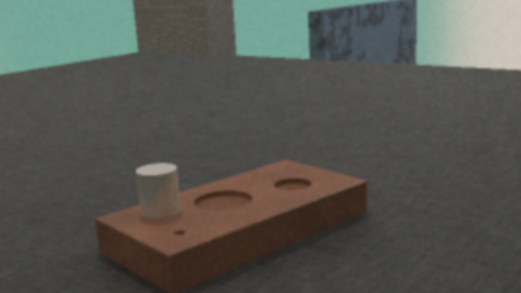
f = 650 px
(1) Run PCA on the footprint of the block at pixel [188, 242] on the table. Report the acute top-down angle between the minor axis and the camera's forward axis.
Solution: 41 degrees
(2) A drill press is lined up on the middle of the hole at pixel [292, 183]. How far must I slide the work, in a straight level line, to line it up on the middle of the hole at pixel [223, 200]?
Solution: 5 centimetres
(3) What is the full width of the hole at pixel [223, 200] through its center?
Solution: 3 centimetres
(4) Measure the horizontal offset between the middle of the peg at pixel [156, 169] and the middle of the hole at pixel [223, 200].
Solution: 4 centimetres
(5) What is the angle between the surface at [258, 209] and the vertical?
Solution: 88 degrees
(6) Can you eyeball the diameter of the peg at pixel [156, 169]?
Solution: 2 centimetres
